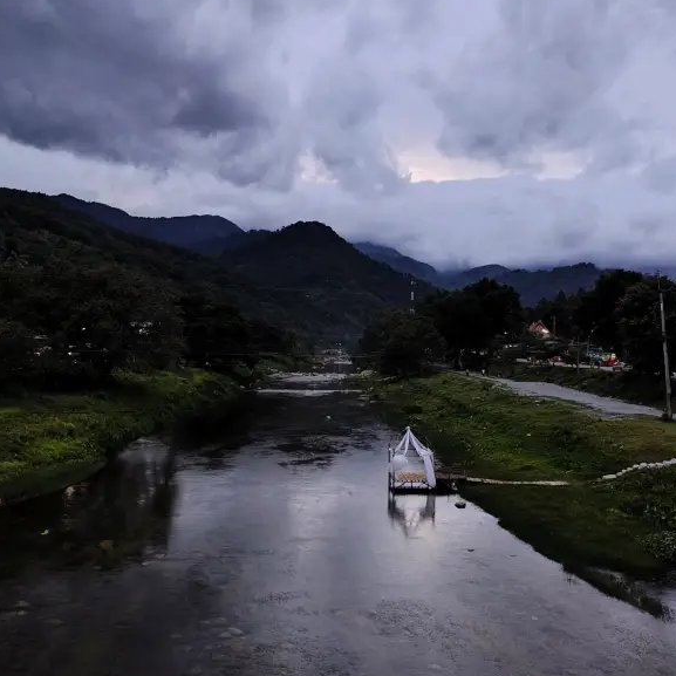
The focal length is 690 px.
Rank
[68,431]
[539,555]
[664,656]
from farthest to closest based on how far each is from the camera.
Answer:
[68,431]
[539,555]
[664,656]

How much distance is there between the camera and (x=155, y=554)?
29784 mm

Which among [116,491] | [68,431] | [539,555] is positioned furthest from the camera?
[68,431]

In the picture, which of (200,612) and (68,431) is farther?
(68,431)

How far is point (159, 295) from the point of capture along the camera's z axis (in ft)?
257

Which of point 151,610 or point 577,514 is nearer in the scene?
point 151,610

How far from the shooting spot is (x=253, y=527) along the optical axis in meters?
34.2

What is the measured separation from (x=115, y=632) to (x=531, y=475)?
29070 millimetres

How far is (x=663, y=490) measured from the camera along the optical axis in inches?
1333

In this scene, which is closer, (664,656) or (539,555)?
(664,656)

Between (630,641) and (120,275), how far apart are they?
2508 inches

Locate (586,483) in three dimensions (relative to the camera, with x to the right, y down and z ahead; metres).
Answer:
(14.16, 8.30, 39.16)

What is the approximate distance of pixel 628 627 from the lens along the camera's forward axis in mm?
22607

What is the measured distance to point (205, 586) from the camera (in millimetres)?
26190

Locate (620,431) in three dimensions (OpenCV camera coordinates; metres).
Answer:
(19.22, 6.40, 46.81)

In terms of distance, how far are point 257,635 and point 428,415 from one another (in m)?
58.1

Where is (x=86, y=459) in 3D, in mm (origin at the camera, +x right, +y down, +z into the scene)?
(-17430, 8444, 47306)

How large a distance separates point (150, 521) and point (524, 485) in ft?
70.7

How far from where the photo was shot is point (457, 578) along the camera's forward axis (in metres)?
27.8

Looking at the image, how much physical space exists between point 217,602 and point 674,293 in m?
60.7

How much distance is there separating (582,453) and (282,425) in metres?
34.2

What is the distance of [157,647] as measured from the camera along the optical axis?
2101 centimetres

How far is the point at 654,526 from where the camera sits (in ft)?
102
